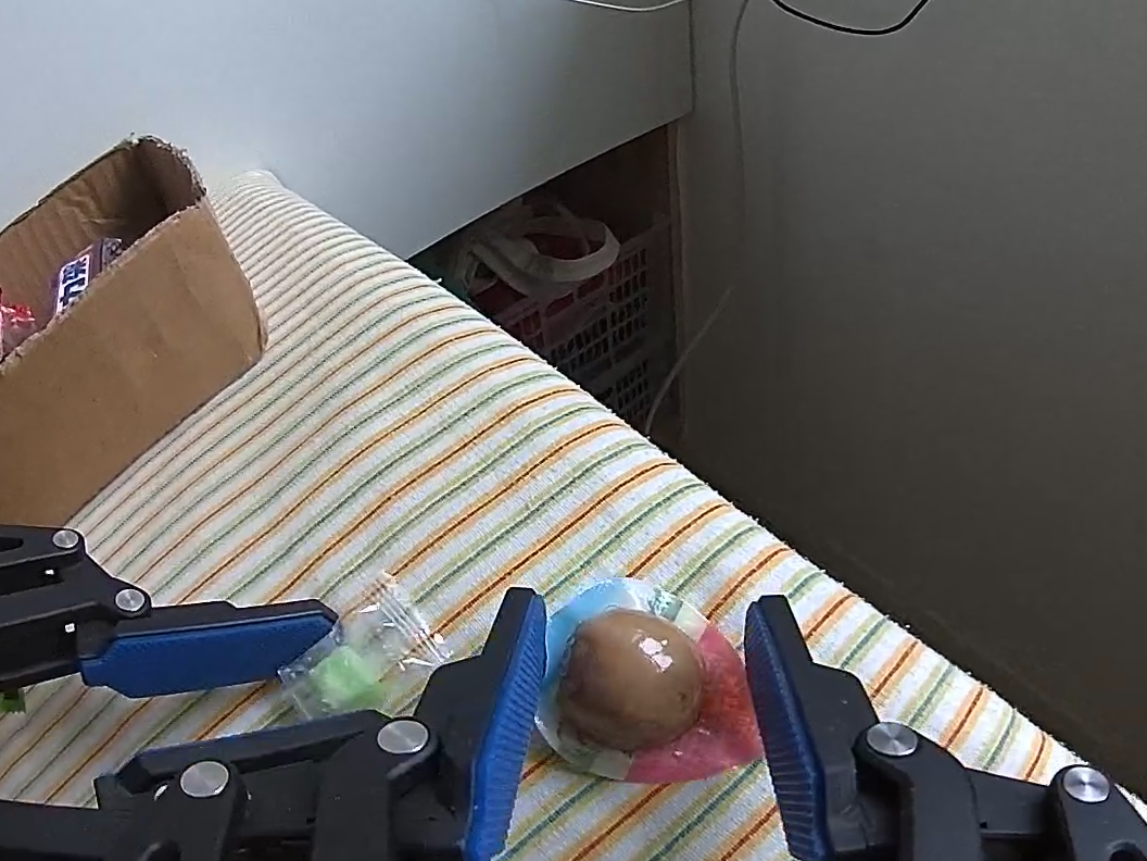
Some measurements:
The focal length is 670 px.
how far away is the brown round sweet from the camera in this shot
0.113m
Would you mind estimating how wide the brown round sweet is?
0.025m
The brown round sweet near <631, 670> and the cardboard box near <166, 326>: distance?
0.169m
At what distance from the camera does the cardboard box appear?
0.165m
